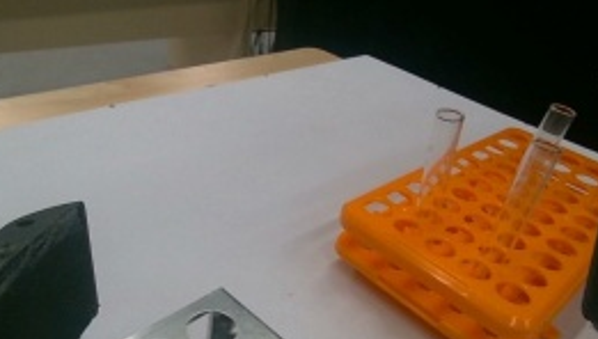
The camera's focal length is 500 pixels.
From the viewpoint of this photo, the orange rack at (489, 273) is 0.268 m away.
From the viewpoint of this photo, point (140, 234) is 0.325 m away.
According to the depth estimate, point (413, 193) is 0.329 m from the camera.
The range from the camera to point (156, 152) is 0.420 m.
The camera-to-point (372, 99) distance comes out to 0.593 m.
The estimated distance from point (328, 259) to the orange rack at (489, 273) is 0.105 m.
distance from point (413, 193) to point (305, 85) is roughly 0.303 m
